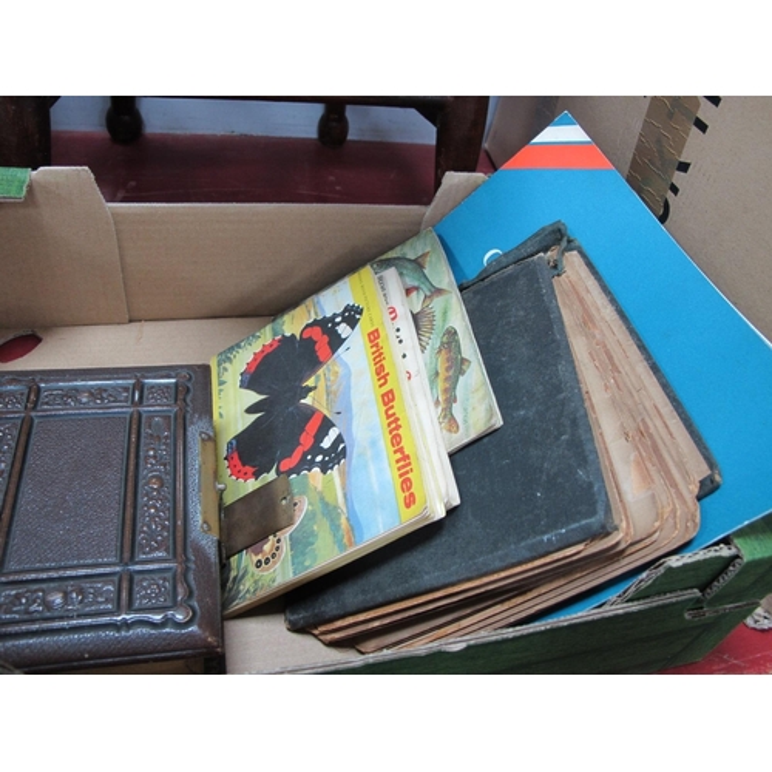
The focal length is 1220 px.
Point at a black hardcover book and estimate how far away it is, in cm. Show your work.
Pixel: (499, 467)
Edges: (308, 627), (548, 266)
Apparent size = √((548 - 308)² + (627 - 266)²) = 433 px
Physical size ≈ 30.2 cm
Depth = focal length × physical size / apparent size = 1220 × 30.2 / 433 = 85.1 cm
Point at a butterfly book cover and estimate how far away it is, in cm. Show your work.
Pixel: (320, 440)
Edges: (301, 582), (341, 280)
Apparent size = √((341 - 301)² + (582 - 280)²) = 305 px
Physical size ≈ 23.3 cm
Depth = focal length × physical size / apparent size = 1220 × 23.3 / 305 = 93.2 cm
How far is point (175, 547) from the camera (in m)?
0.846
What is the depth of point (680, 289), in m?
0.874
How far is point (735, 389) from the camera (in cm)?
82.8
